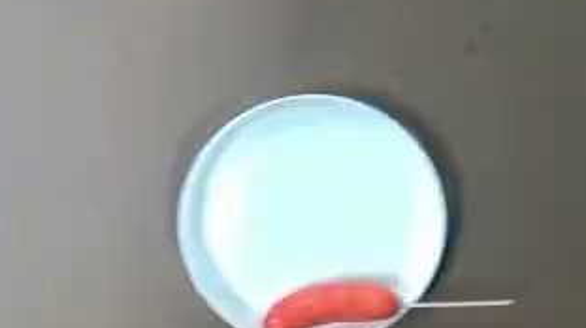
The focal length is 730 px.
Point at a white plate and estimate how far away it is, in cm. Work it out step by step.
Location: (311, 191)
Opposite edges: (178, 222), (447, 222)
Span in the image = 447 - 178 = 269 px
True span ≈ 18.9 cm
Depth = focal length × true span / span in the image = 730 × 18.9 / 269 = 51.3 cm
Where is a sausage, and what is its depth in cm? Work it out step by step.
Location: (338, 300)
Opposite edges: (265, 319), (394, 292)
Span in the image = √((394 - 265)² + (319 - 292)²) = 132 px
True span ≈ 9.2 cm
Depth = focal length × true span / span in the image = 730 × 9.2 / 132 = 50.9 cm
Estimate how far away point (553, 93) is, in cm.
49.9
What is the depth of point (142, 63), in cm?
51.4
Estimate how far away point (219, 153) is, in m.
0.515
